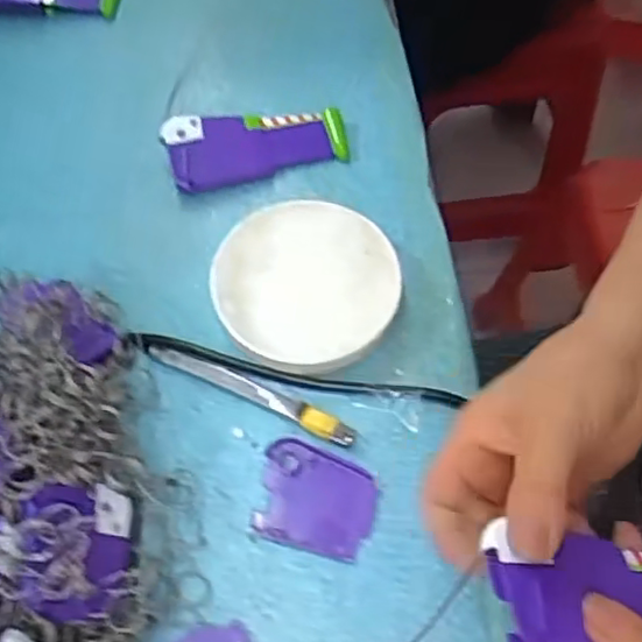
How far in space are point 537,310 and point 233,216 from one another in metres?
0.871

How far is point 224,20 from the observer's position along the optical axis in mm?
565

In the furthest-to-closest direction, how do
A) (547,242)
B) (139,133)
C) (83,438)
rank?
(547,242) → (139,133) → (83,438)

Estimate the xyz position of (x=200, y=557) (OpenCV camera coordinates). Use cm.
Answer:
(-6.2, 12.2, 38.6)

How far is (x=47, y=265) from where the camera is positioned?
0.448 m

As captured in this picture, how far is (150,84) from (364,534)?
355mm

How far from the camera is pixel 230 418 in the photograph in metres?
0.416

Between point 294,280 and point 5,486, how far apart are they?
0.612ft

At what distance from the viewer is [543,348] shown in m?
0.343

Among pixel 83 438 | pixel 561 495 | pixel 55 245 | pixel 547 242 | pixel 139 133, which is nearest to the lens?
pixel 561 495

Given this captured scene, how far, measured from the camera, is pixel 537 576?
0.943ft

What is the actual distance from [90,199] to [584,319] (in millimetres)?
315

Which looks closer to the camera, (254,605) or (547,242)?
(254,605)

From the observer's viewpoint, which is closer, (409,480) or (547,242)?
(409,480)

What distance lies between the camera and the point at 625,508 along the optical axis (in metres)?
0.367

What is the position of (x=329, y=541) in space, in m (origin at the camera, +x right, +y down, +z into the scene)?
(0.004, 0.114, 0.387)

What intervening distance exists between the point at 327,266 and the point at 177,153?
13.2cm

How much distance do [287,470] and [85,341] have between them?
13.6 cm

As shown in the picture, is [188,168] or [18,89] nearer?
[188,168]

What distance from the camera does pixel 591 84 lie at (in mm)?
930

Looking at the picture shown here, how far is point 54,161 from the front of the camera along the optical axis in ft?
1.645

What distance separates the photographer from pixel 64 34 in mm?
548

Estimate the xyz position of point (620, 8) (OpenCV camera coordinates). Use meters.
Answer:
(0.623, -0.651, 1.515)
